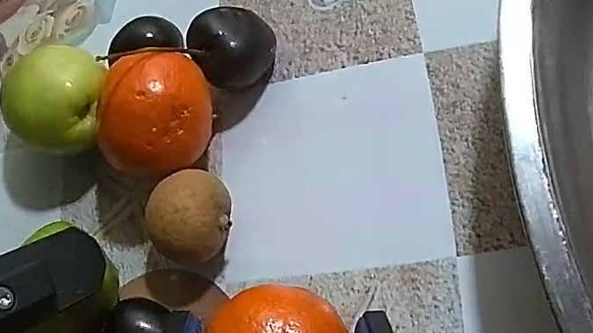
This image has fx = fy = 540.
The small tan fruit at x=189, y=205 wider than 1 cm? Yes
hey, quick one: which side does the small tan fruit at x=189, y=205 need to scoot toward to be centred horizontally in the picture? Right
